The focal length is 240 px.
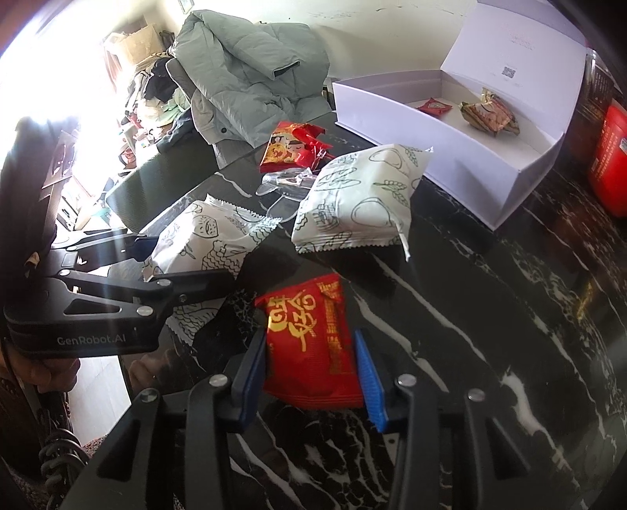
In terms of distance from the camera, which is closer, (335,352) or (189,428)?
(189,428)

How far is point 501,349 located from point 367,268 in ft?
0.34

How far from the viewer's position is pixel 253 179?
0.750ft

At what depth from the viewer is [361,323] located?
0.14 metres

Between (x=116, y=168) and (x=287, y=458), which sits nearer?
(x=287, y=458)

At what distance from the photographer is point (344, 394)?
0.329 ft

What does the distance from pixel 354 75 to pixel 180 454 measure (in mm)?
957

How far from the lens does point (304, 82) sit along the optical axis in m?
0.63

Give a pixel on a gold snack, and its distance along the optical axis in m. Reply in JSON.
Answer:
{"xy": [490, 114], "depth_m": 0.183}

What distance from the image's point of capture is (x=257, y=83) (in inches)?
22.22

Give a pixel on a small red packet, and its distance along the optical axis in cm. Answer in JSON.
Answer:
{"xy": [434, 107], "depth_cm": 24.8}

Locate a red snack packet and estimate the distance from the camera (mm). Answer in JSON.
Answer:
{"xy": [312, 345], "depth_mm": 109}

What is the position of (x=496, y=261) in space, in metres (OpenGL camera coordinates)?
(0.133, 0.008, -0.136)

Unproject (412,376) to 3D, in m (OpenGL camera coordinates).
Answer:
(0.036, -0.038, -0.075)

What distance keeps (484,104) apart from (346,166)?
237mm

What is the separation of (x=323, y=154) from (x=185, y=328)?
6.87 inches

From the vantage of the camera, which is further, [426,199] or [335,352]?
[426,199]

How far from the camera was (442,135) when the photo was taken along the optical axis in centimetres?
14.3

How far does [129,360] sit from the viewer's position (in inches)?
5.87

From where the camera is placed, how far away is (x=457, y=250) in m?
0.15

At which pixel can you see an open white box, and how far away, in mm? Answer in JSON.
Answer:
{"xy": [451, 157], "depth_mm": 149}
